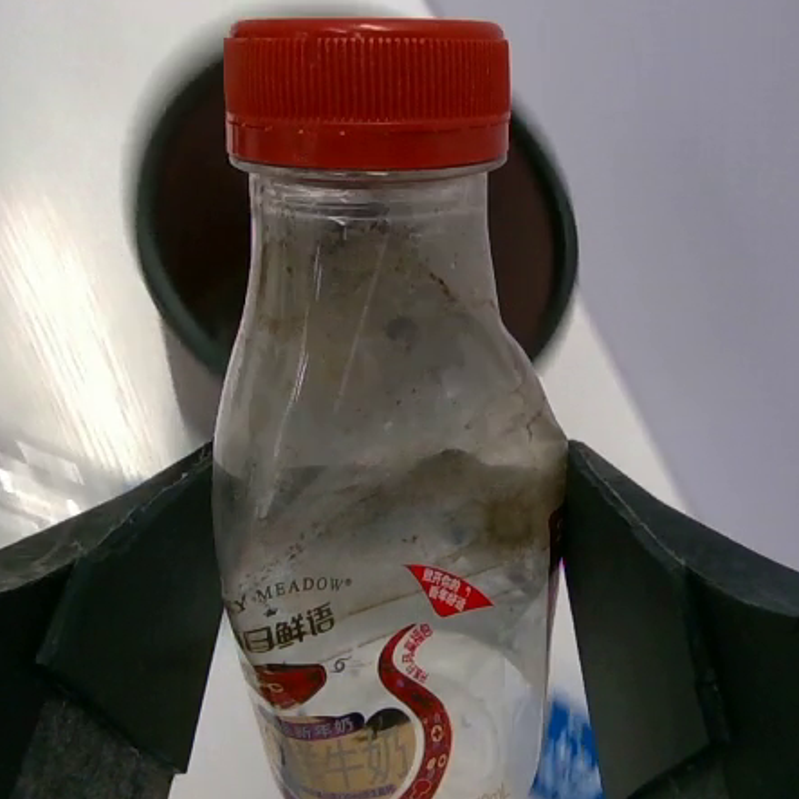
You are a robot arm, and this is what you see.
Operator: is the blue label more right than the gripper fingers
Answer in JSON.
Robot: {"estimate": true}
Operator: How much does the wrist need to advance for the fingertips to be even with the blue label, in metres? Answer in JSON.
Robot: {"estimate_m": 0.011}
Operator: Current distance from fingertips to the bottle, in metres? Answer in JSON.
Robot: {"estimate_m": 0.048}
